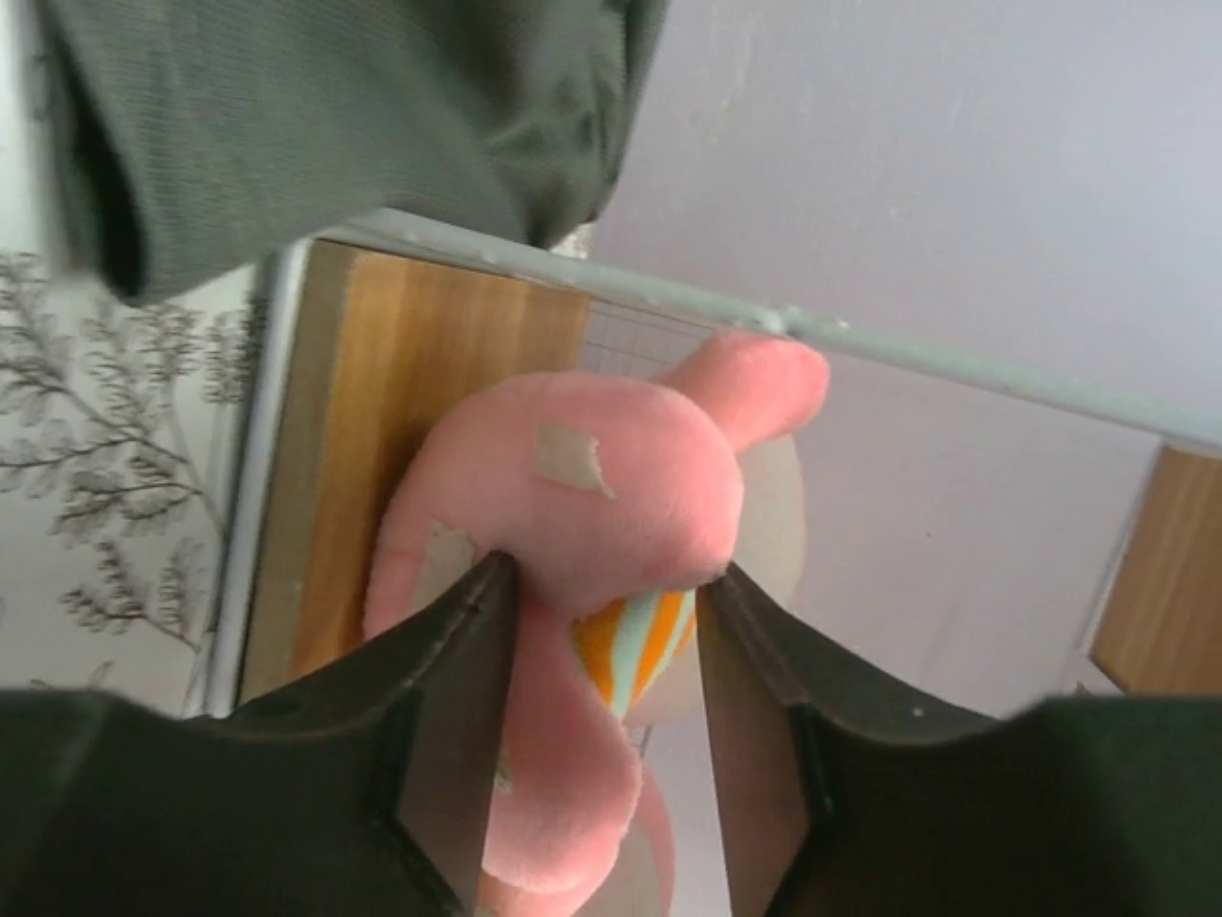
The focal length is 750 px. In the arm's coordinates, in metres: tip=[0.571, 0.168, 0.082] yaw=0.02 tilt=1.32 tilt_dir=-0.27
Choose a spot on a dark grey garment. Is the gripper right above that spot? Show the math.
Dark grey garment: at (239, 125)
Where the gripper would land: (399, 510)
Error right in the picture ≈ 0.019 m, ignoring height (the point only appears left of the landing spot because of the viewpoint)
Error up in the picture ≈ 0.080 m
Picture right, in the arm's axes = (cos(yaw), sin(yaw)) = (cos(0.02), sin(0.02)) = (1.000, 0.020)
Picture up, in the arm's axes = (-sin(yaw), cos(yaw)) = (-0.020, 1.000)
Move = error right × picture right + error up × picture up = 0.019 × (1.000, 0.020) + 0.080 × (-0.020, 1.000) = (0.017, 0.080) m
Goal = tip + move = (0.571, 0.168) + (0.017, 0.080) = (0.588, 0.248) m
Length of the move = √(0.017² + 0.080²) = 0.082 m
Lined up (within 0.02 m)? 0.082 ≥ 0.02, so no
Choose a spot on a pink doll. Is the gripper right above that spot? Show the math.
Pink doll: at (604, 478)
Where the gripper would land: (399, 510)
Error right in the picture ≈ 0.007 m
Error up in the picture ≈ 0.028 m
Picture right, in the arm's axes = (cos(yaw), sin(yaw)) = (cos(0.02), sin(0.02)) = (1.000, 0.020)
Picture up, in the arm's axes = (-sin(yaw), cos(yaw)) = (-0.020, 1.000)
Move = error right × picture right + error up × picture up = 0.007 × (1.000, 0.020) + 0.028 × (-0.020, 1.000) = (0.006, 0.028) m
Goal = tip + move = (0.571, 0.168) + (0.006, 0.028) = (0.577, 0.196) m
Length of the move = √(0.006² + 0.028²) = 0.029 m
Lined up (within 0.02 m)? 0.029 ≥ 0.02, so no
